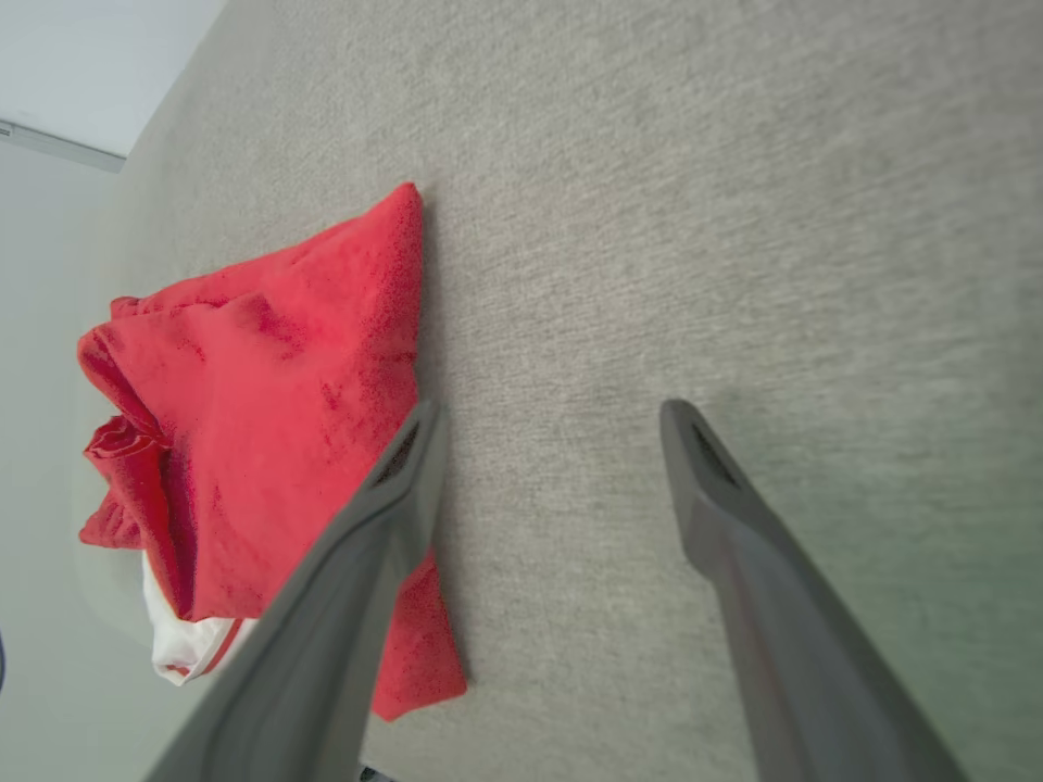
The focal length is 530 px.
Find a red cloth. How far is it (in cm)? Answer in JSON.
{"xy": [252, 365], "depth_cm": 18.1}
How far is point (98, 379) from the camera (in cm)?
24.6
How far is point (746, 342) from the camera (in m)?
0.110
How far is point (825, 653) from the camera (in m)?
0.062
